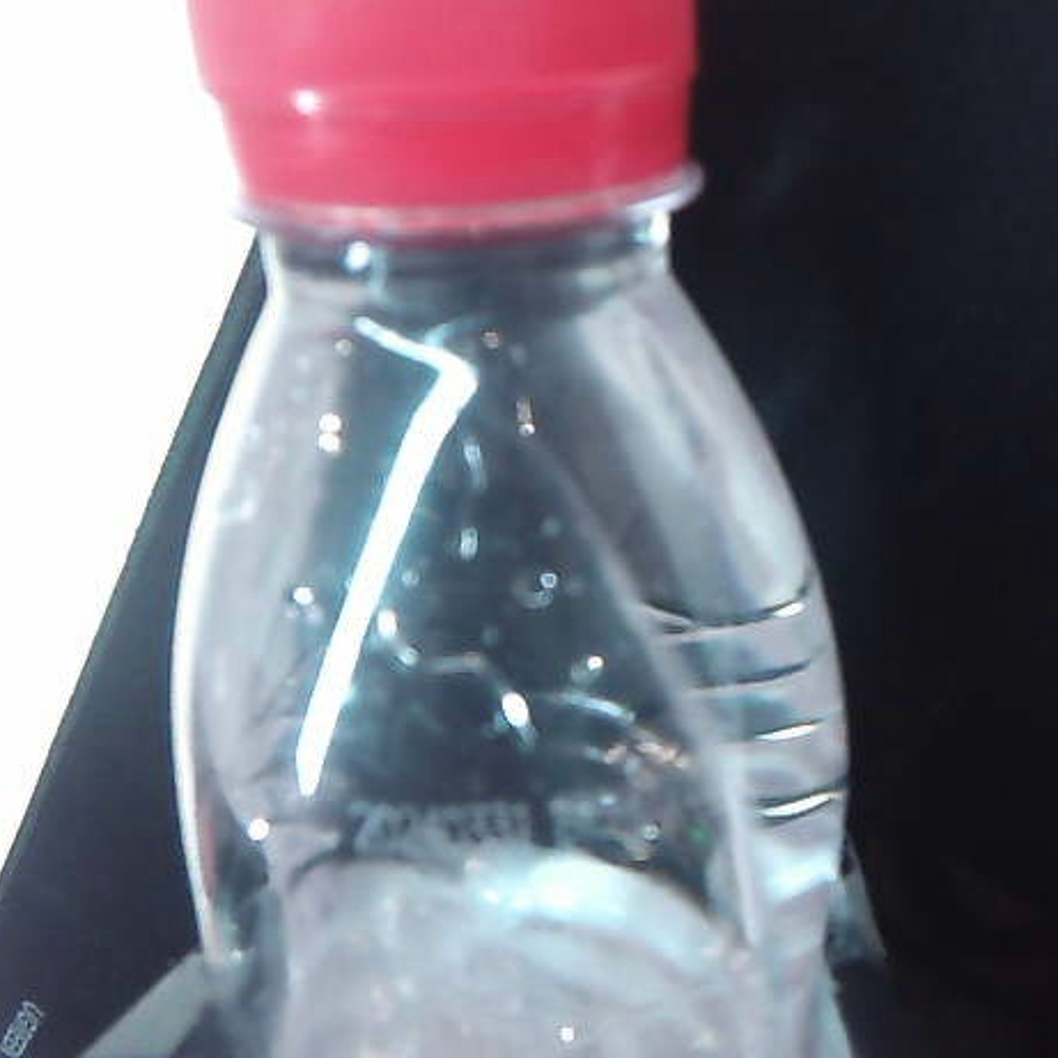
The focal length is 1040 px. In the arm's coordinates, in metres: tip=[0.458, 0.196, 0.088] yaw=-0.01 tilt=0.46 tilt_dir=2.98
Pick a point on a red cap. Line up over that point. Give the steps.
Red cap: pixel (379, 81)
Going straight down, the gripper lands at: (704, 687)
Offset right in the image ≈ -0.039 m
Offset up in the image ≈ 0.066 m
Image right, in the arm's axes = (cos(yaw), sin(yaw)) = (cos(-0.01), sin(-0.01)) = (1.000, -0.010)
Image up, in the arm's axes = (-sin(yaw), cos(yaw)) = (0.010, 1.000)
Move = offset right * image right + offset up * image up = -0.039 * (1.000, -0.010) + 0.066 * (0.010, 1.000) = (-0.038, 0.066) m
Target = tip + move = (0.458, 0.196) + (-0.038, 0.066) = (0.420, 0.262) m
Distance to move = sqrt((-0.038)^2 + 0.066^2) = 0.076 m
Already lined up (within 0.02 m)? 0.076 >= 0.02, so no
